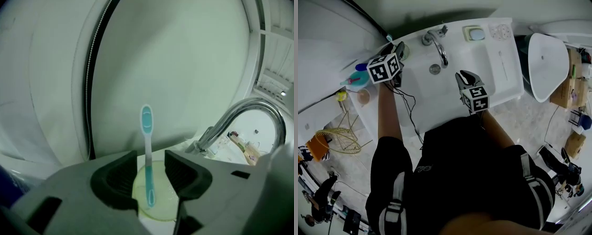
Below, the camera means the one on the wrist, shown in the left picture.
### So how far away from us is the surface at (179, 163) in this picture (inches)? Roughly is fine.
About 3in.

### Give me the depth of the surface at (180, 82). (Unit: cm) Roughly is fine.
About 17cm.

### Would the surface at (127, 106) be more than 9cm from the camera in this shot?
Yes.

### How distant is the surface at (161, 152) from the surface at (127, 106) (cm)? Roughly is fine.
About 16cm.

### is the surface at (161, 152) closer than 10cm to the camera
No.

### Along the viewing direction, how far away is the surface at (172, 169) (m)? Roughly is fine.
About 0.08m.

